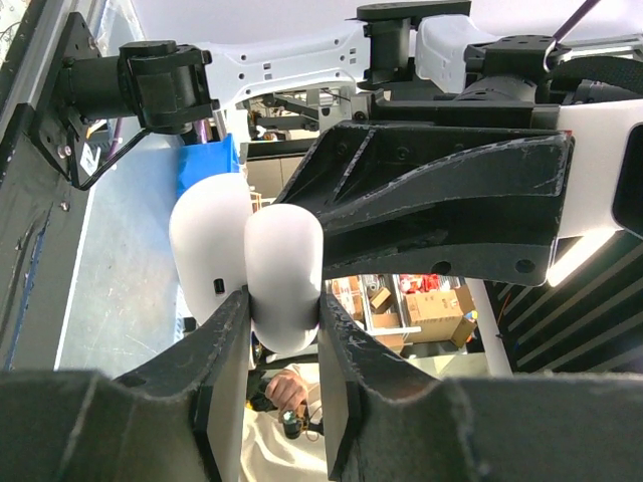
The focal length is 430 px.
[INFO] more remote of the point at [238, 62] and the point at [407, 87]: The point at [407, 87]
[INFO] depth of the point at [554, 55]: 11.1 inches
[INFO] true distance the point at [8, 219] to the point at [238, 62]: 10.2 inches
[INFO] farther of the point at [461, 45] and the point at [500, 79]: The point at [461, 45]
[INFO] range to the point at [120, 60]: 16.5 inches
